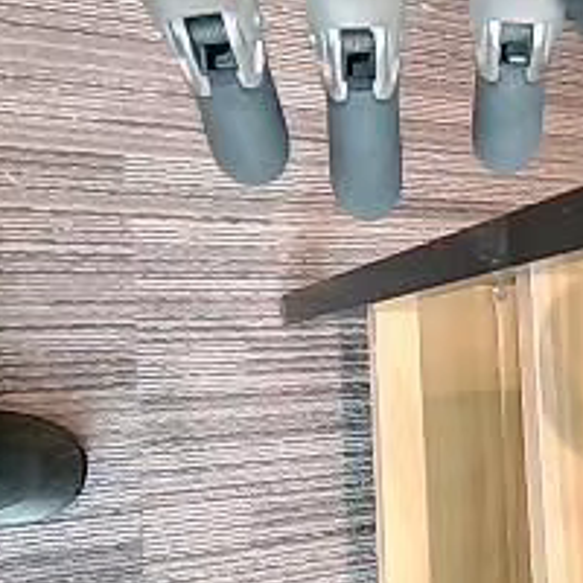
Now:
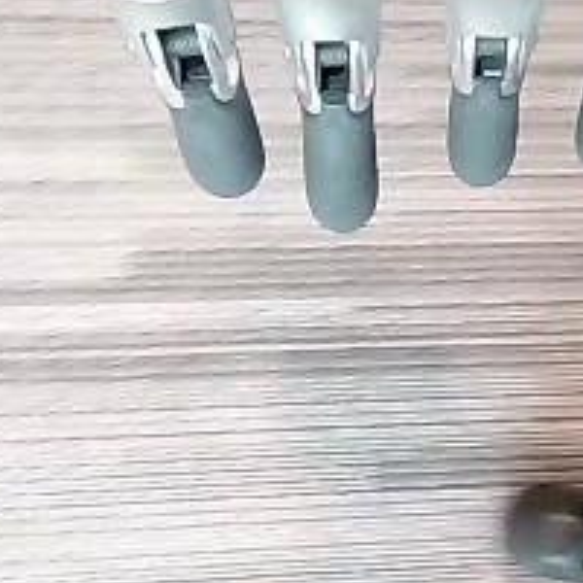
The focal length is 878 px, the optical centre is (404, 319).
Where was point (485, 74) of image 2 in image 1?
moved
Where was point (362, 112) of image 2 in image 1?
moved
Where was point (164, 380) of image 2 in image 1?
out of view
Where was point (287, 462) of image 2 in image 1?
out of view
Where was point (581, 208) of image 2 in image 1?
out of view
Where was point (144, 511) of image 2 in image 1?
out of view
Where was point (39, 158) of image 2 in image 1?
out of view
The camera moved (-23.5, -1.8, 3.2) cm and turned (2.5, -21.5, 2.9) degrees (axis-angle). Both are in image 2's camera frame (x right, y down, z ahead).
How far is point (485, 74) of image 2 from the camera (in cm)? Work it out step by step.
Same point in image 1: it moved, so can't triangulate
Depth by eye ≈ 15.3 cm
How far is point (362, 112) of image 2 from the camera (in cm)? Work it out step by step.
Same point in image 1: it moved, so can't triangulate
Depth by eye ≈ 16.1 cm
